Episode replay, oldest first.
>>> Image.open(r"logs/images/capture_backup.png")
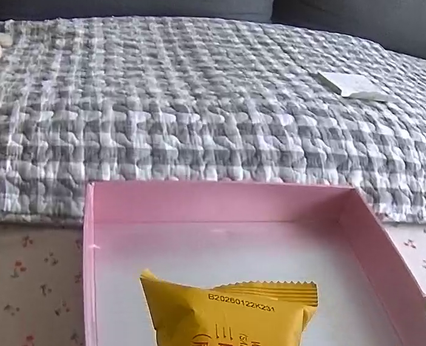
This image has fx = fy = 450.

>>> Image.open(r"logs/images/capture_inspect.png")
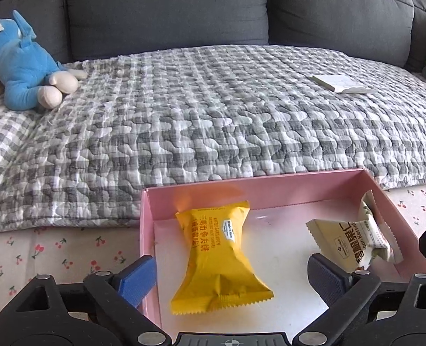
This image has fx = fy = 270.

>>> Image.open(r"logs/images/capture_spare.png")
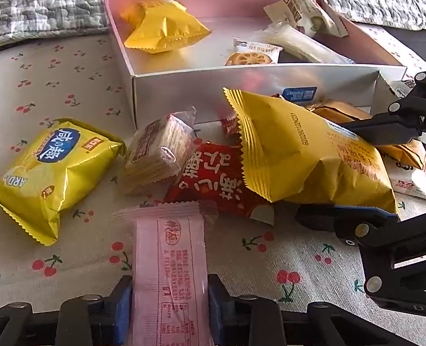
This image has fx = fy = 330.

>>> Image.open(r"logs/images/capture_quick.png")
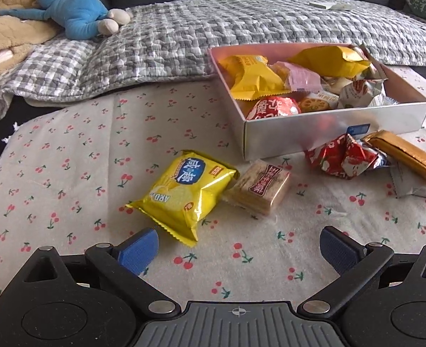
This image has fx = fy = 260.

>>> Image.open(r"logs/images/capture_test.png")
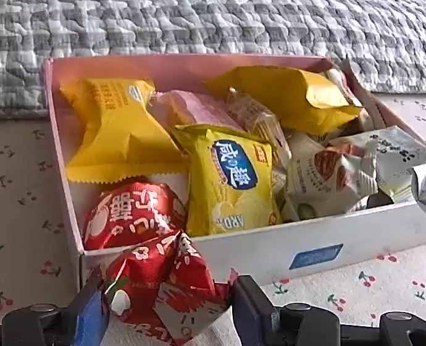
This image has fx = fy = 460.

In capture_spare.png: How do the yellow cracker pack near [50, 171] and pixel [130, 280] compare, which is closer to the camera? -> Pixel [130, 280]
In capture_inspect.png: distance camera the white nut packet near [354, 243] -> Approximately 21.2 centimetres
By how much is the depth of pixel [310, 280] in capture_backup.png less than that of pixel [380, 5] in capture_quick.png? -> 37.7 centimetres
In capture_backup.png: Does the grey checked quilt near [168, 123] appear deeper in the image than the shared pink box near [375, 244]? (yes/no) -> Yes
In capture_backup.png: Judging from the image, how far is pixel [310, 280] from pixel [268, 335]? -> Approximately 25.5 centimetres
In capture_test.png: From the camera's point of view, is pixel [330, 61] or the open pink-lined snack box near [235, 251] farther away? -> Pixel [330, 61]
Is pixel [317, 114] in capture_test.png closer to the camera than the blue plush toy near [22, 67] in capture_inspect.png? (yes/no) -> Yes
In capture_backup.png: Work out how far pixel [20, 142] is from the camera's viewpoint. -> Approximately 41.3 centimetres
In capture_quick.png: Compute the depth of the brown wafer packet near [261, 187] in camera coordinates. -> Approximately 20.7 centimetres
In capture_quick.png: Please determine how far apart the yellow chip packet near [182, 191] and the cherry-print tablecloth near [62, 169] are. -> Approximately 16.7 centimetres
